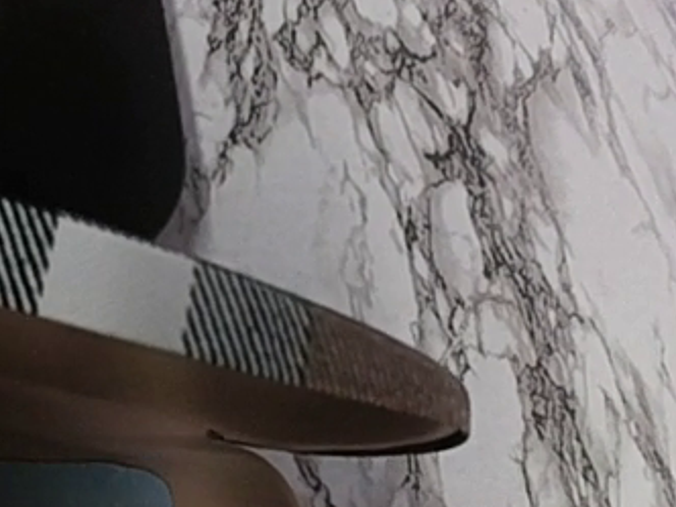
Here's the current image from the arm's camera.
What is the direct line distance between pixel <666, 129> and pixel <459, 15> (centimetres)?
Estimated: 16.6 cm.
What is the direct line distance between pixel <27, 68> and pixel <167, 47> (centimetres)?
Estimated: 3.2 cm.
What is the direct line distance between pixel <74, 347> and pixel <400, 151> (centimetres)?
Estimated: 16.3 cm.
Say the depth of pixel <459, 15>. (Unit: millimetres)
273 mm or so.
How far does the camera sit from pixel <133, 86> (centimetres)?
Roughly 13.0 cm.
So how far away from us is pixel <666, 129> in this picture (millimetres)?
Its depth is about 365 mm.
